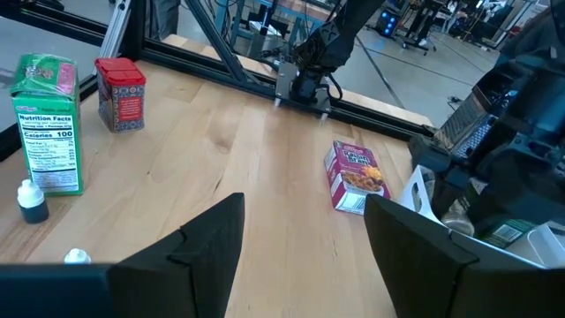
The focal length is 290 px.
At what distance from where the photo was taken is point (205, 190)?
1.222ft

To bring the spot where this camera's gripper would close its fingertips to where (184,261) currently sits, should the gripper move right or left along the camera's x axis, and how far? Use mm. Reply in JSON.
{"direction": "left", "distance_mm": 30}

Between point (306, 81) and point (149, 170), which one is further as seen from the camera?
point (306, 81)

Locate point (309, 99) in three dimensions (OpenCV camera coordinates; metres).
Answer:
(0.061, -0.125, 0.621)

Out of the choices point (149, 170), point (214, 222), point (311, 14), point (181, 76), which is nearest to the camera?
point (214, 222)

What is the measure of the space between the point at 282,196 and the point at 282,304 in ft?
0.493

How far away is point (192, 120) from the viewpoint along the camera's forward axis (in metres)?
0.478

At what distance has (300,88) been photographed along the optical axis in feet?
1.985

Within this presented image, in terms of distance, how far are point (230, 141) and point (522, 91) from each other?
0.376 meters

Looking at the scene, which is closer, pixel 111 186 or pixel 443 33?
pixel 111 186

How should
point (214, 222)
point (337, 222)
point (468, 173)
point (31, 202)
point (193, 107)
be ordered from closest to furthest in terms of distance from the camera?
point (214, 222)
point (31, 202)
point (468, 173)
point (337, 222)
point (193, 107)

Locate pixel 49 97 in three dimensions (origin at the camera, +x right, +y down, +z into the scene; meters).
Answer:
(-0.193, -0.050, 0.237)

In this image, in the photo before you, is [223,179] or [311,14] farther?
[311,14]

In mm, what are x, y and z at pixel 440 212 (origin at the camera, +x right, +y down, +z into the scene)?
(193, 67, 345)

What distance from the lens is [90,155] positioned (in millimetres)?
358

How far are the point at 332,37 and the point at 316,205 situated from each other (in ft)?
1.019

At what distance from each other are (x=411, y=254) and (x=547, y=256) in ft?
1.559

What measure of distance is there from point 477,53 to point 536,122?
6316 millimetres

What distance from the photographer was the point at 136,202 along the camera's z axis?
0.327 metres

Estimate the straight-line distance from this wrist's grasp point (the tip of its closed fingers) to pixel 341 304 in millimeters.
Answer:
250

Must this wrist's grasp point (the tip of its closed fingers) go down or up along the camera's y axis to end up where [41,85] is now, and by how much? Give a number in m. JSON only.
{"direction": "up", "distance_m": 0.079}

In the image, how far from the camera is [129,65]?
38.9 cm

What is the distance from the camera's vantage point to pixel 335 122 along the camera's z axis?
2.085 feet

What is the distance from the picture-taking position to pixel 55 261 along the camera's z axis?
25.6 centimetres

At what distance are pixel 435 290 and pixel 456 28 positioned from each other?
21.780 ft

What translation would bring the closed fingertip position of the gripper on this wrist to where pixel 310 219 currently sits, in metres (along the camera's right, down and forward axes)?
(0.029, 0.066, 0.282)

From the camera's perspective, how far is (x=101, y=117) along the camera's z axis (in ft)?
1.363
